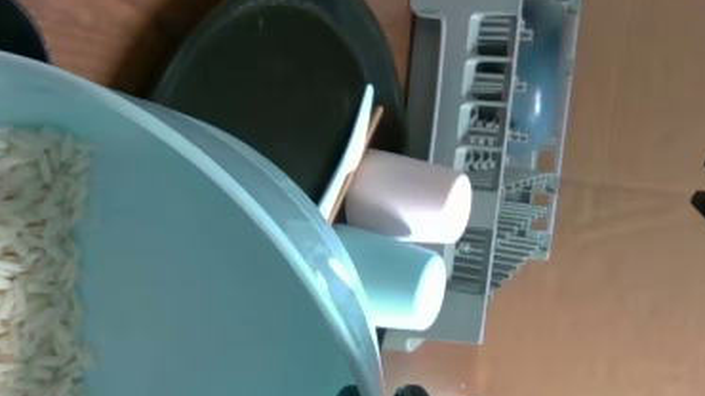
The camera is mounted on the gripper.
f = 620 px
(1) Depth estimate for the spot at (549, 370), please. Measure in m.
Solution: 1.039 m
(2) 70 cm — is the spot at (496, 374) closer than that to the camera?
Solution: no
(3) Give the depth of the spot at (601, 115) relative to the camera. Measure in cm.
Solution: 97.7 cm
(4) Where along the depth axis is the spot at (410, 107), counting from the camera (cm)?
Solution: 58.2 cm
